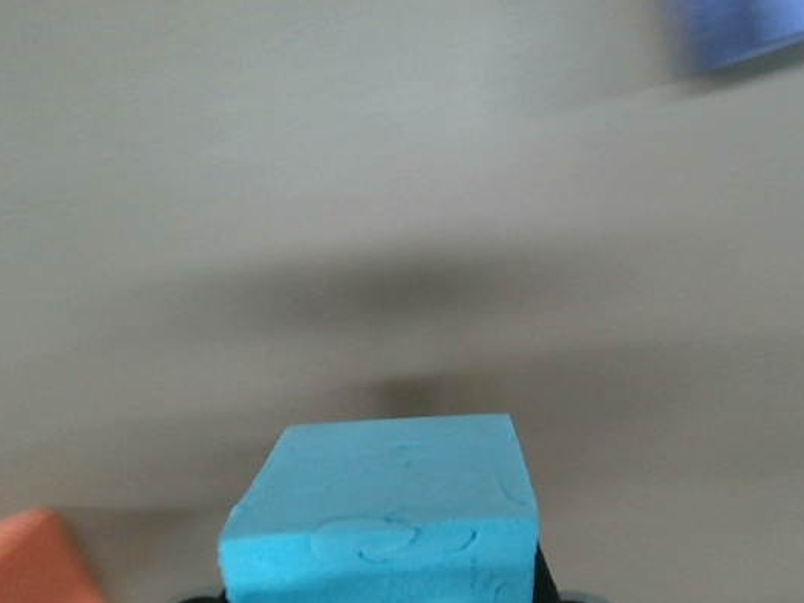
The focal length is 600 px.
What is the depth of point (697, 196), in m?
0.24
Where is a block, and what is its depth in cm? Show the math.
Position in the image: (377, 548)
Edges: (219, 554), (533, 554)
Size in pixels = 533 − 219 = 314 px
Real size ≈ 5.9 cm
Depth = focal length × real size ÷ size in pixels = 600 × 5.9 ÷ 314 = 11.3 cm
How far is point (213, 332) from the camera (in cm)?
23.8
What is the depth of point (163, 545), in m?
0.26
